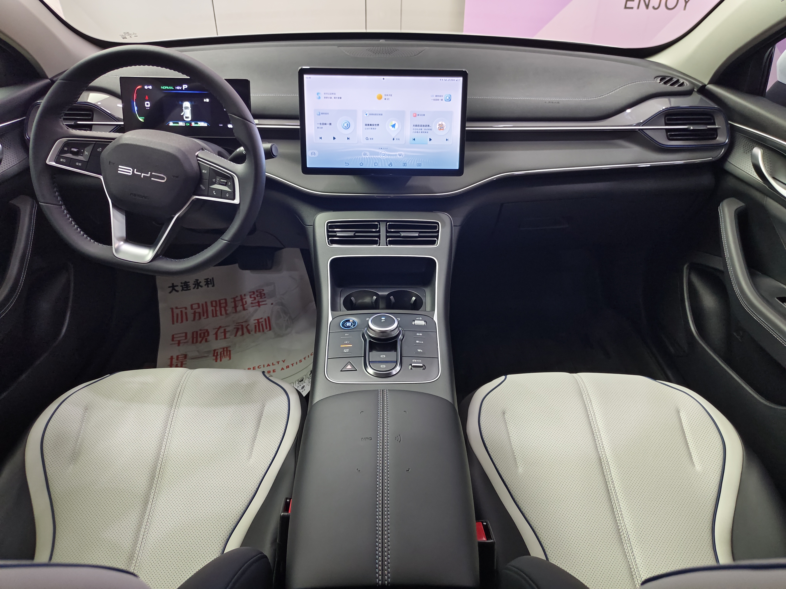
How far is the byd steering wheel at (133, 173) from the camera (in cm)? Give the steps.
Edges: (30, 160), (265, 160)
Physical size ≈ 38.6 cm
Size in pixels = 265 − 30 = 235 px
Focal length ≈ 540 px
Depth = focal length × physical size ÷ size in pixels = 540 × 38.6 ÷ 235 = 88.7 cm
